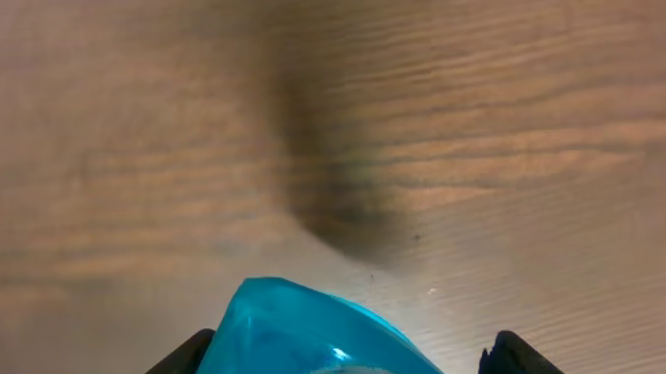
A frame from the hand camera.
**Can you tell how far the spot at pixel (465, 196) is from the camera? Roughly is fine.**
11 in.

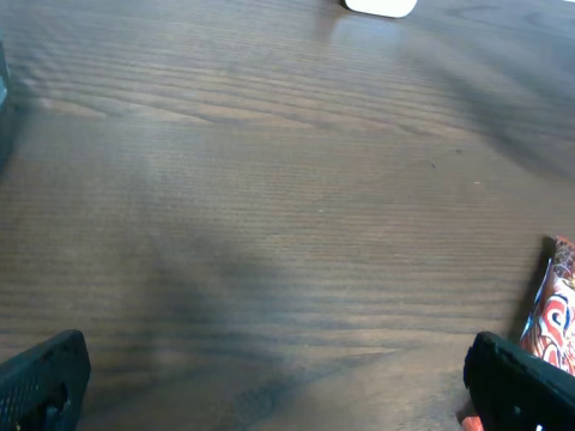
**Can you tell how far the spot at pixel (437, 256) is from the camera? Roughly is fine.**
11 in.

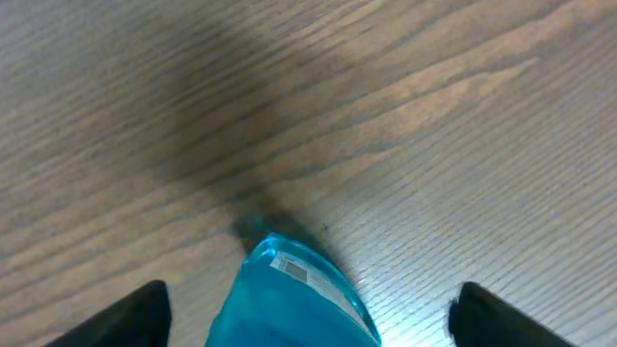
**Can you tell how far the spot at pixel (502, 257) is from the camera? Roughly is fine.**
8 in.

